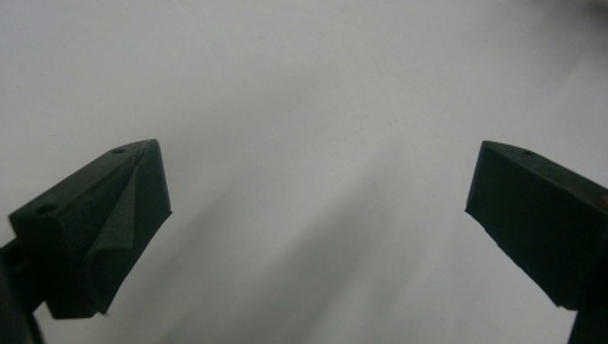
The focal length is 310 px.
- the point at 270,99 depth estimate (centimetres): 14
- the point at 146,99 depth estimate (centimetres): 13
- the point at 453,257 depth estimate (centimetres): 14
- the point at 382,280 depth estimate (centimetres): 12
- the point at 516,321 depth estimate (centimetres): 13
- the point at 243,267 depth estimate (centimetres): 11
